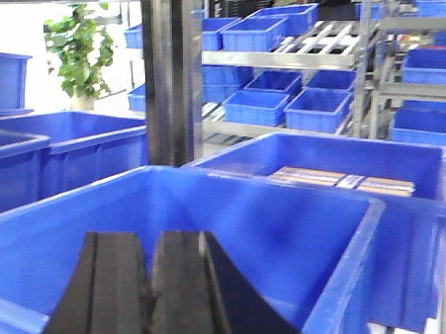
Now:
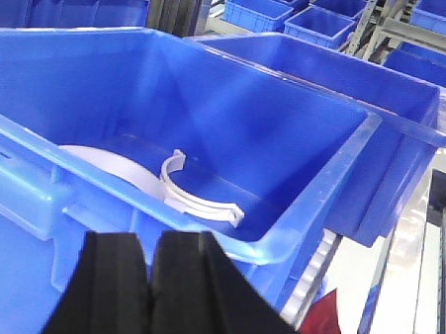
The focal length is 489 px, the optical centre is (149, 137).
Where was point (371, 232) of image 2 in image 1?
[418, 317]
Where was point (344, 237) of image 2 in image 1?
[395, 328]
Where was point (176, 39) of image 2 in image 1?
[174, 169]
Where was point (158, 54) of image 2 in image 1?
[162, 188]
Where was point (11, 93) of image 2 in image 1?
[32, 265]
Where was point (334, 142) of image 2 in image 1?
[349, 235]
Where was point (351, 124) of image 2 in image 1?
[357, 215]
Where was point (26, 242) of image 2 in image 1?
out of view
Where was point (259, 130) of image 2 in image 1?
[275, 238]
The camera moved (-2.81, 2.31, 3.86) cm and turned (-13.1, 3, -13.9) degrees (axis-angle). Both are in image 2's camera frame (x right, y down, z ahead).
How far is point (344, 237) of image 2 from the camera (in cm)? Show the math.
Same point in image 1: (395, 328)
Lens distortion: small
With the camera's turn undone = (395, 328) rotated by (13.1, -3, 13.9) degrees = (313, 251)
Shift in x = 313 - 344 = -31 px
Pixels from centre = 313 - 149 = 164 px
Depth = (focal length × move right - pixels from centre × move ahead) / shift = (489 × (-2.81) - 164 × 3.86) / (-31) = (-1374.09 - 633.04) / (-31) = -2007.13 / (-31) = 64.7 cm
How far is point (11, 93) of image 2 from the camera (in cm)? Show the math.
Same point in image 1: (32, 265)
Lens distortion: small
With the camera's turn undone = (32, 265) rotated by (13.1, -3, 13.9) degrees = (-6, 118)
Shift in y = 118 - 93 = 25 px
Pixels from centre = 118 - 137 = -19 px
Depth = (focal length × move down - pixels from centre × move ahead) / shift = (489 × 2.31 - (-19) × 3.86) / 25 = (1129.59 - (-73.34)) / 25 = 1202.93 / 25 = 48.1 cm
